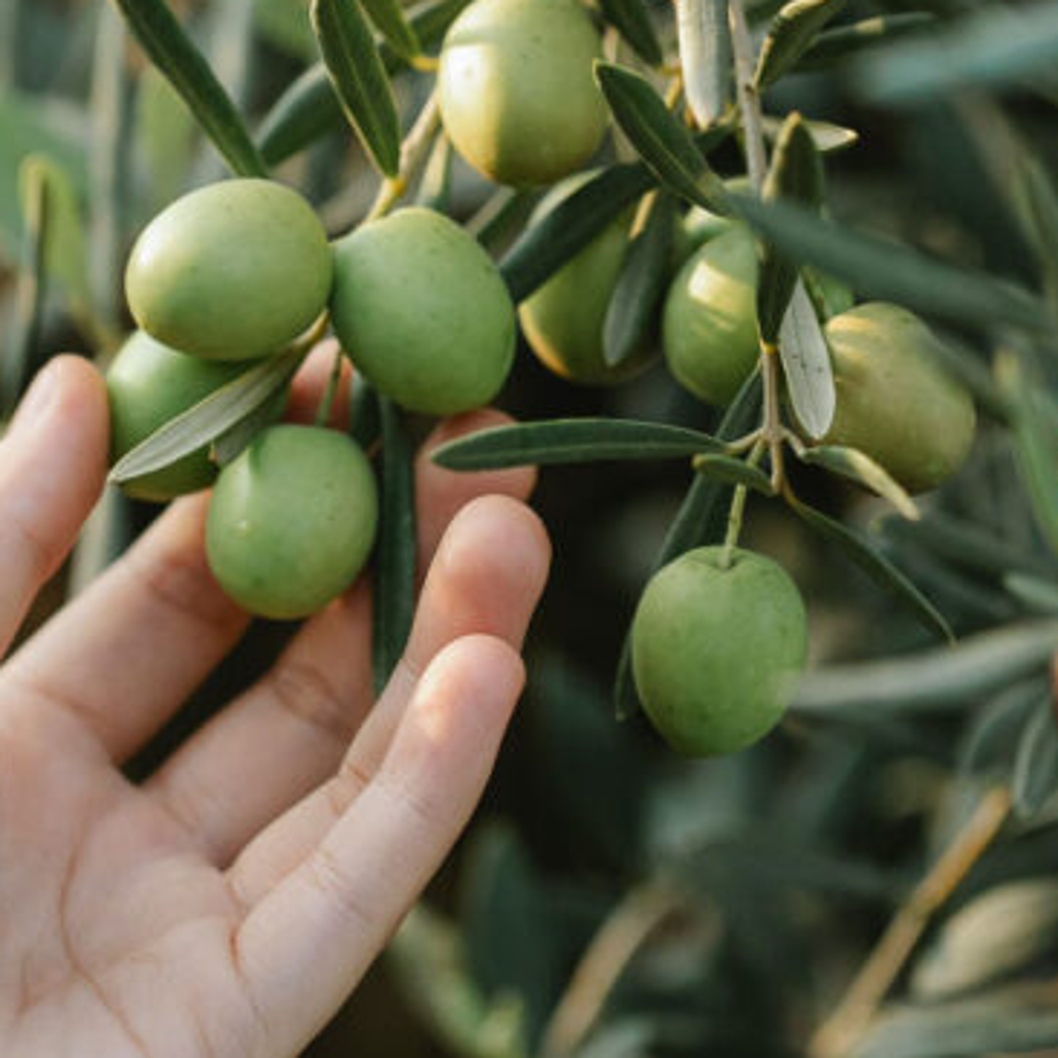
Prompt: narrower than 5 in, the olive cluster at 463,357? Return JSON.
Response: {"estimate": true}

